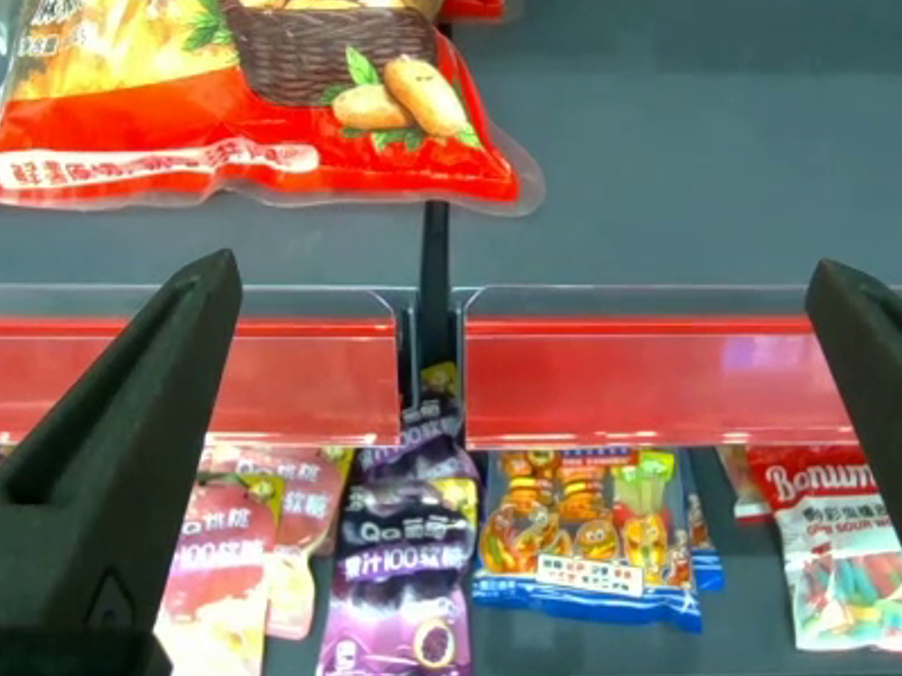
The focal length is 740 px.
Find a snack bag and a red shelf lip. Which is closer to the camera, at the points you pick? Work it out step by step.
Snack bag: pixel (582, 534), depth ~ 55.8 cm
Red shelf lip: pixel (688, 380), depth ~ 21.5 cm
Depths: 21.5 < 55.8
Answer: red shelf lip
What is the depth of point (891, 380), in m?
0.102
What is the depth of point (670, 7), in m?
0.338
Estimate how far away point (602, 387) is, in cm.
21.6
